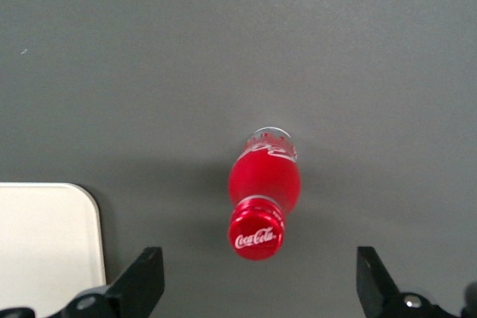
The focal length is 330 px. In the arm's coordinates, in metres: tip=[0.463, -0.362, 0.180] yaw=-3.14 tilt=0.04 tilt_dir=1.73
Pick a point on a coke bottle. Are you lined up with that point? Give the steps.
Coke bottle: at (263, 192)
Where the gripper would land: (256, 252)
Gap right in the image ~ 0.002 m
Gap up in the image ~ 0.020 m
Image right, in the arm's axes = (cos(yaw), sin(yaw)) = (cos(-3.14), sin(-3.14)) = (-1.000, -0.002)
Image up, in the arm's axes = (-sin(yaw), cos(yaw)) = (0.002, -1.000)
Move = gap right * image right + gap up * image up = 0.002 * (-1.000, -0.002) + 0.020 * (0.002, -1.000) = (-0.002, -0.020) m
New position = tip + move = (0.463, -0.362) + (-0.002, -0.020) = (0.461, -0.382) m
Length of the move = sqrt((-0.002)**2 + (-0.020)**2) = 0.02010 m
Lined up (within 0.02 m)? 0.02010 >= 0.02, so no
